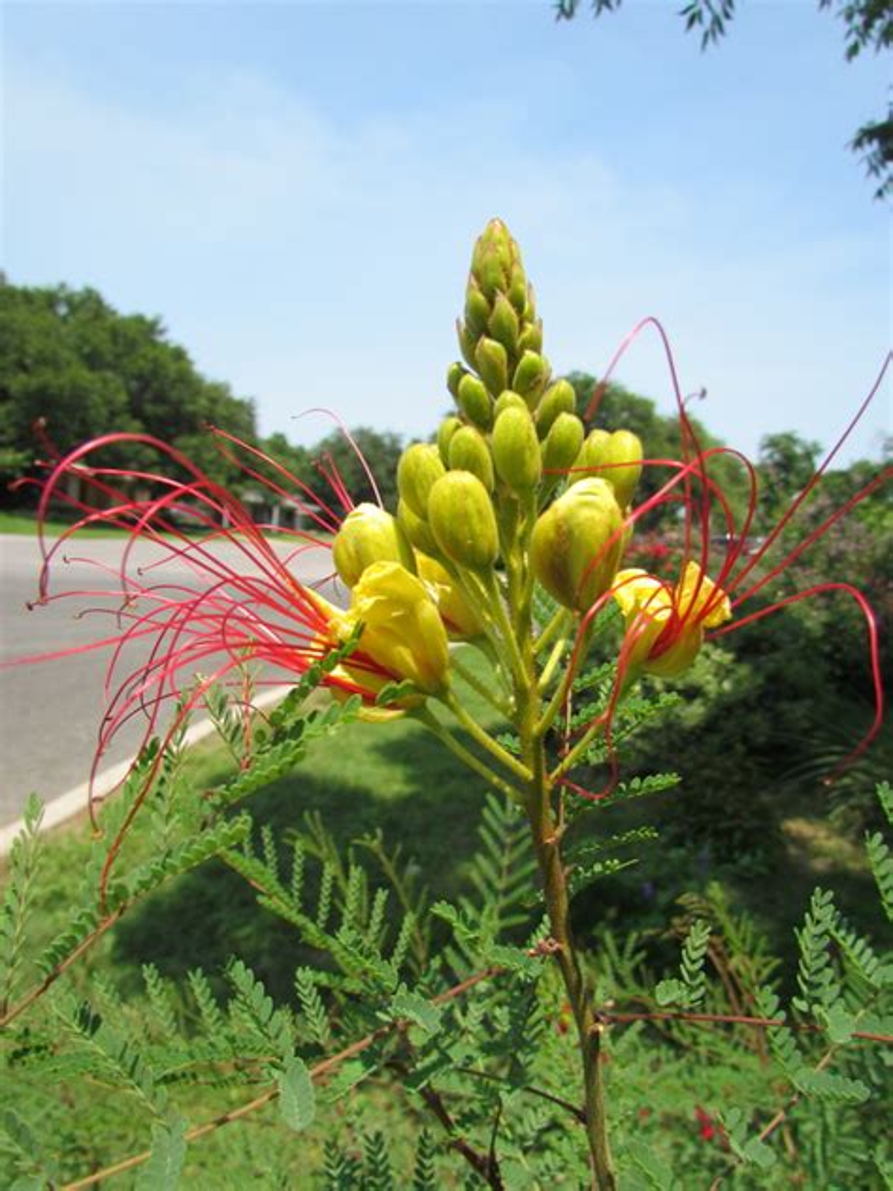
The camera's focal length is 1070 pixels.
What's the grasp width for the cluster of green buds at (496, 485)? Round it. Roughly 4 centimetres.
Need the bigger of the cluster of green buds at (496, 485) and the green stem at (468, 754). The cluster of green buds, I'd say.
The length of the green flower bud at (579, 545) is what? Round it. I'd say 2 centimetres.
What is the true 3D distance from the yellow flower at (396, 632) to the cluster of green buds at (496, 485)? Round it. Straight line: 4 centimetres.
